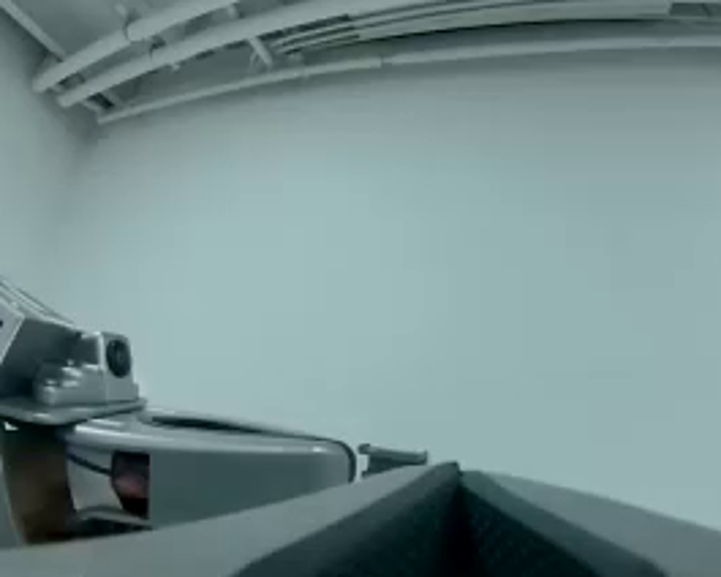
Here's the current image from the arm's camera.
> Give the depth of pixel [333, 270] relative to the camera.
141 centimetres
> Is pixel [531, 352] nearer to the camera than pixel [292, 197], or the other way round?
pixel [531, 352]
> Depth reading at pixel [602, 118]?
117 centimetres
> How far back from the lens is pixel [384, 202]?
141 centimetres
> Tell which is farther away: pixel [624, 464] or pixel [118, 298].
pixel [118, 298]
